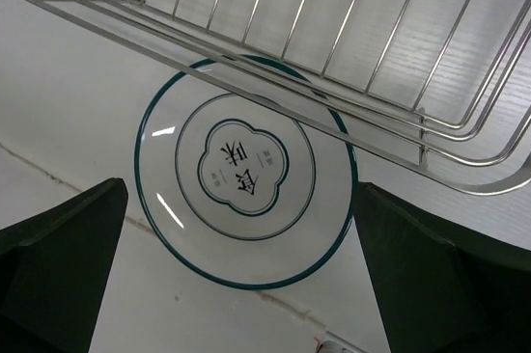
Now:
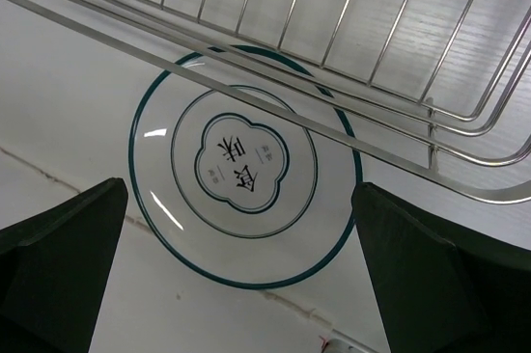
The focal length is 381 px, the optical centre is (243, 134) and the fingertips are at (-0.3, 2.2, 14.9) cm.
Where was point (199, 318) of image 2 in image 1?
[196, 319]
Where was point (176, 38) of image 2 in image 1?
[188, 44]
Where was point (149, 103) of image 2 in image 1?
[158, 105]
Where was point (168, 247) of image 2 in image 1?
[169, 248]
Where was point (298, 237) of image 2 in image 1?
[295, 240]
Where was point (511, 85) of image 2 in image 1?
[493, 96]
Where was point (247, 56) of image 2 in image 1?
[252, 63]
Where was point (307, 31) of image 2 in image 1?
[309, 44]
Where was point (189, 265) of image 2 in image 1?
[189, 266]
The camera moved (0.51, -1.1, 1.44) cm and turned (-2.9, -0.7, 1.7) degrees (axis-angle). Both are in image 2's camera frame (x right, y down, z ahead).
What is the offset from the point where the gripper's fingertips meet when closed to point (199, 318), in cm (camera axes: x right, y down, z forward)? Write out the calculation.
In image 1: (196, 319)
Lens distortion: small
With the camera's turn undone = (196, 319) rotated by (2.9, 0.7, -1.7) degrees = (207, 297)
Shift in y = 297 - 318 = -21 px
Pixels from centre = 297 - 134 = 163 px
Depth = (focal length * move down - pixels from centre * move ahead) / shift = (381 * (-1.1) - 163 * 1.44) / (-21) = (-419.1 - 234.72) / (-21) = -653.82 / (-21) = 31.1 cm
Right of the camera ≈ -3.6 cm
Down from the camera ≈ 15.2 cm
From the fingertips = (right, down, depth) - fingertips = (-3.6, 15.2, 31.1) - (-0.3, 2.2, 14.9) = (-3.3, 13.0, 16.2) cm
Between the fingers? no
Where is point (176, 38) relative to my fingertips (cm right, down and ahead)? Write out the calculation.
In image 1: (188, 44)
Lens distortion: small, but the parallax is too slight for a reliable depth
Depth by eye ≈ 27.1 cm
Right of the camera = (x - centre x) * depth / focal length = (176 - 243) * 27.1 / 381 = -4.8 cm
Down from the camera = (y - centre y) * depth / focal length = (38 - 134) * 27.1 / 381 = -6.8 cm
From the fingertips = (right, down, depth) - fingertips = (-4.8, -6.8, 27.1) - (-0.3, 2.2, 14.9) = (-4.5, -9.0, 12.2) cm
Between the fingers? no
